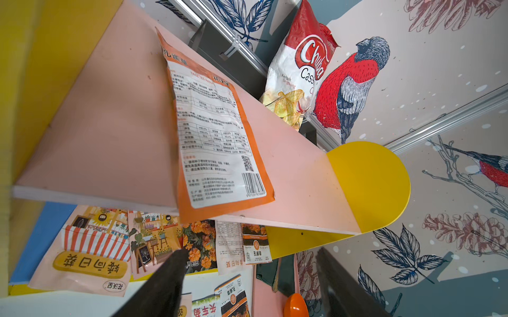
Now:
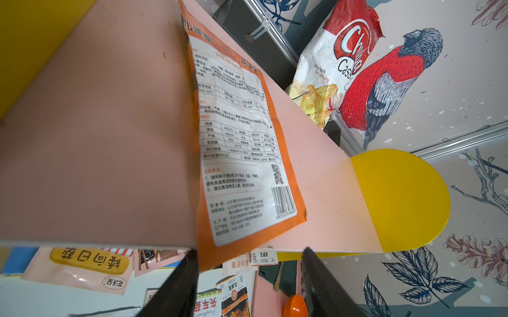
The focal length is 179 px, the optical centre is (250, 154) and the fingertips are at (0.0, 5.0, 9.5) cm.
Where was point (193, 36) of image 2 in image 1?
[171, 61]
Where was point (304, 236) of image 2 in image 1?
[274, 211]
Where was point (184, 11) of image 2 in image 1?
[163, 43]
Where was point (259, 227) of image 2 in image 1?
[230, 200]
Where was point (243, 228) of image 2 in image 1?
[215, 198]
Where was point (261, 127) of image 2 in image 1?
[232, 127]
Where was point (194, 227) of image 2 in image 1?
[175, 195]
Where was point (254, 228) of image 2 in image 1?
[225, 199]
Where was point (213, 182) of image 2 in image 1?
[190, 165]
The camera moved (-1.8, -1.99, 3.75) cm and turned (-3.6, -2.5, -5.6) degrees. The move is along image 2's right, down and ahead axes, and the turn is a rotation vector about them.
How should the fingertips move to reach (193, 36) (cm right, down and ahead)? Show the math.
Same point in image 1: (171, 61)
Lens distortion: small
With the camera's turn undone = (171, 61) rotated by (3.6, 2.5, 5.6) degrees = (188, 41)
Disparity in x = 188 - 193 = -5 px, too small to triangulate
Estimated depth ~ 12.9 cm
Right of the camera ~ -4.2 cm
Down from the camera ~ -8.0 cm
From the fingertips = (right, down, depth) - fingertips = (-4.2, -8.0, 12.9) - (0.0, 5.0, 9.5) = (-4.2, -13.0, 3.4) cm
Between the fingers? no
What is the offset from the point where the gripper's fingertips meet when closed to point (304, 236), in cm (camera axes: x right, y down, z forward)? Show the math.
Same point in image 1: (274, 211)
Lens distortion: small
With the camera's turn undone = (274, 211) rotated by (3.6, 2.5, 5.6) degrees = (276, 202)
Disparity in y = 202 - 236 = -34 px
Pixels from centre = 202 - 154 = 48 px
Depth = (focal length * move down - pixels from centre * move ahead) / disparity = (179 * (-1.99) - 48 * 3.75) / (-34) = (-356.21 - 180) / (-34) = -536.21 / (-34) = 15.8 cm
Right of the camera ~ 4.8 cm
Down from the camera ~ 6.8 cm
From the fingertips = (right, down, depth) - fingertips = (4.8, 6.8, 15.8) - (0.0, 5.0, 9.5) = (4.8, 1.8, 6.3) cm
Between the fingers? no
